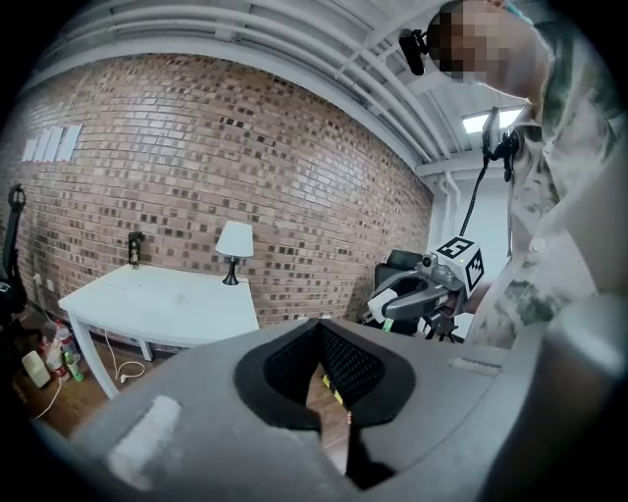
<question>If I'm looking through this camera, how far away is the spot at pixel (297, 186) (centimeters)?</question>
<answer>102.1</answer>
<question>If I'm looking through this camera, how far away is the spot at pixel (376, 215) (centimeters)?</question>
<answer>145.1</answer>
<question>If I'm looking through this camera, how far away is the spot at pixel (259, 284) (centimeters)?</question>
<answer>99.2</answer>
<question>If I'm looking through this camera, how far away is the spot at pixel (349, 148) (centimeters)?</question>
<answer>118.2</answer>
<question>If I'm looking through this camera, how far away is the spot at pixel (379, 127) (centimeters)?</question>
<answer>131.5</answer>
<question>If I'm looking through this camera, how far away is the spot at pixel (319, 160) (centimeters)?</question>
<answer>106.5</answer>
